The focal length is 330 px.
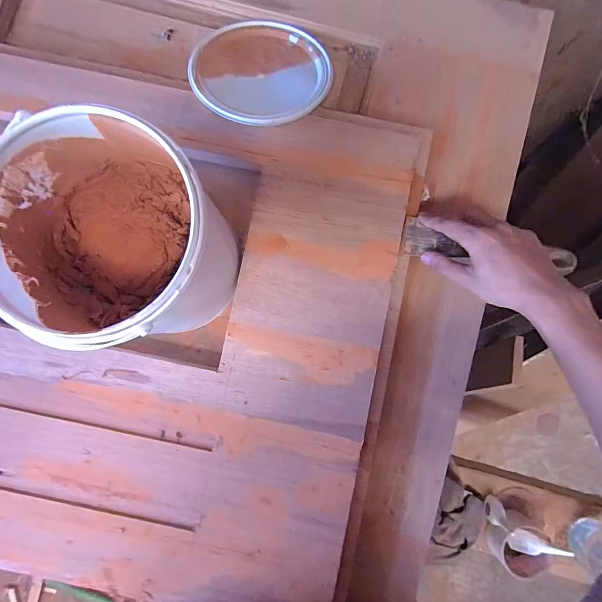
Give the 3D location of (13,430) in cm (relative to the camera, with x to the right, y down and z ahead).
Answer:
(-33.5, 15.1, 38.7)

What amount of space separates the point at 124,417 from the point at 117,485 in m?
0.079

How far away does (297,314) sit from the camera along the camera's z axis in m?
0.396

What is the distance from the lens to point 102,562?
38.0cm

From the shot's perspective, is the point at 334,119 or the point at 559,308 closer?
the point at 559,308

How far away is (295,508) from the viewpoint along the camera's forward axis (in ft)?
1.250

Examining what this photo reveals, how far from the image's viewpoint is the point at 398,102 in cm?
44.3

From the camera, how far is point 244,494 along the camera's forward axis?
0.383 m

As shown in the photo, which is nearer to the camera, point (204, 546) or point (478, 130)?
point (204, 546)

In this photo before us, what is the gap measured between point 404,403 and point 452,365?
7.7cm

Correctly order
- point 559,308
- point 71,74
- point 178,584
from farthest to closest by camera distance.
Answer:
1. point 71,74
2. point 178,584
3. point 559,308

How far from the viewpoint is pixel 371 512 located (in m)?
0.397

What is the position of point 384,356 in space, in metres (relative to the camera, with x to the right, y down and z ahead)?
(0.099, 0.067, 0.396)

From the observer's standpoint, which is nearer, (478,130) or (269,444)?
(269,444)

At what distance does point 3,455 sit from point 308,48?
63.0 centimetres

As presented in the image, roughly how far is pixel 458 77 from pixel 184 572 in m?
0.688

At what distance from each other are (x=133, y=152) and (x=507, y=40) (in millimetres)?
499

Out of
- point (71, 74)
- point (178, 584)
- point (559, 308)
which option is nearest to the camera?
point (559, 308)

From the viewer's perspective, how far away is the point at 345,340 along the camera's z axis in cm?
39.4

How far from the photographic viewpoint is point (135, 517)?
1.251 ft

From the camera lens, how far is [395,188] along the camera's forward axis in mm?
410

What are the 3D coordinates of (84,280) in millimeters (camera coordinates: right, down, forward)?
(-214, -21, 329)

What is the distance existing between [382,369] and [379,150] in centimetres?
26.5
